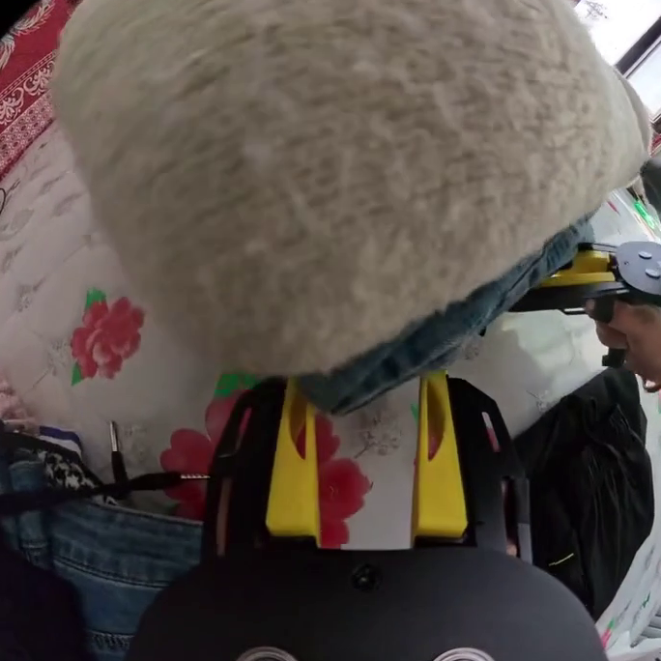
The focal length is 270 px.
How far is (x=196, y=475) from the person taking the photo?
0.597ft

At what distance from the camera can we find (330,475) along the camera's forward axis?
19.6 centimetres

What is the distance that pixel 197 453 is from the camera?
7.38 inches

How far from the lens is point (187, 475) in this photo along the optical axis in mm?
181

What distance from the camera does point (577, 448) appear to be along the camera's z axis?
215 mm
